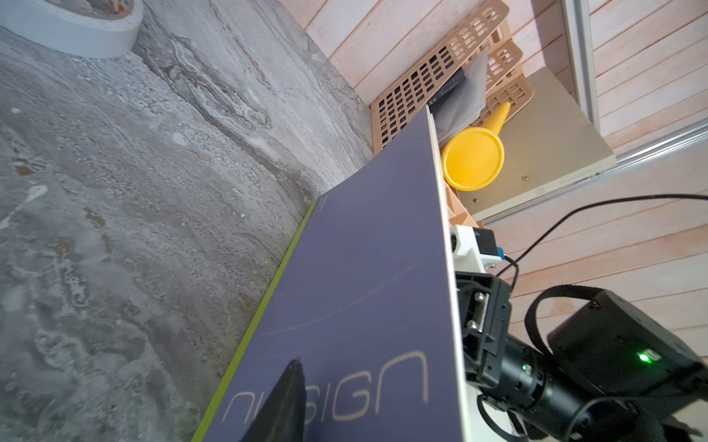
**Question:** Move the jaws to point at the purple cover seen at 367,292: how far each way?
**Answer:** 0.9 centimeters right, 1.3 centimeters up

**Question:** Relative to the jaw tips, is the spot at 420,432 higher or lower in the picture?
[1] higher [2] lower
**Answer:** 2

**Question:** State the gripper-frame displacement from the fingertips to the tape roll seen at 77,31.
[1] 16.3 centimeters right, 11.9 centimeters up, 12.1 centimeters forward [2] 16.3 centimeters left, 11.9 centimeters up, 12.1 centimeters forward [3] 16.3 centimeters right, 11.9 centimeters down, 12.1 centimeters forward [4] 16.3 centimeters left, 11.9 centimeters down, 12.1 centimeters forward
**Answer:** 2

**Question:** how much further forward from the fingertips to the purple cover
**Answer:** 2.5 centimeters

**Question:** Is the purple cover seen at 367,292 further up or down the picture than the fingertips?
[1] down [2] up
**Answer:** 2

